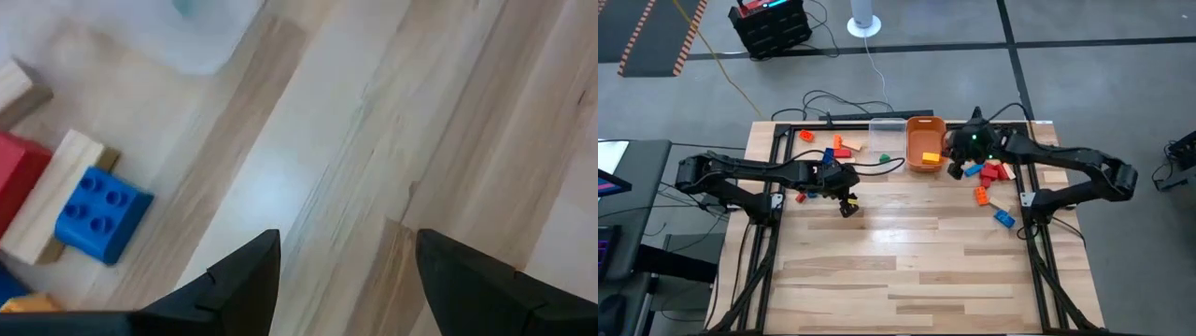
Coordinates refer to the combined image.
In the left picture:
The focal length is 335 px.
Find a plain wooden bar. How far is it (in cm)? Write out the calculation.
Location: (47, 195)
Edges: (22, 261), (96, 142)
Size in the image = √((96 − 22)² + (261 − 142)²) = 140 px
Actual size ≈ 7.6 cm
Distance = focal length × actual size ÷ size in the image = 335 × 7.6 ÷ 140 = 18.2 cm
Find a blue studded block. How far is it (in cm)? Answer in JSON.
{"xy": [102, 213], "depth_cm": 17.9}
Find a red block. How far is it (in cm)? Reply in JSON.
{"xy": [6, 185], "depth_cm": 17.1}
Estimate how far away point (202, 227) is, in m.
0.196
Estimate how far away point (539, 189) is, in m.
0.198
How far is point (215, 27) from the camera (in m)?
0.211
